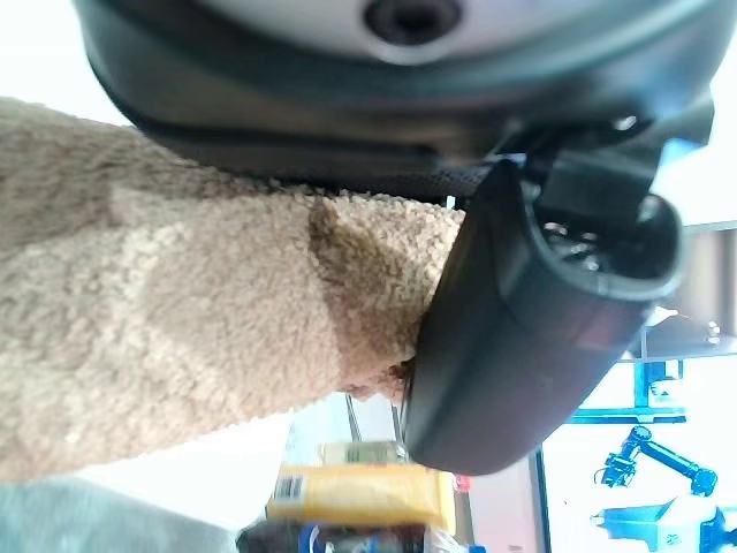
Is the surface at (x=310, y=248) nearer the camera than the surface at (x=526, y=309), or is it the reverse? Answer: the surface at (x=526, y=309)
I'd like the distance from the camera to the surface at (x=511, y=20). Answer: 1.5 inches
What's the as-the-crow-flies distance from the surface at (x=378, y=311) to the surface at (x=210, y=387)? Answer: 1.5 inches
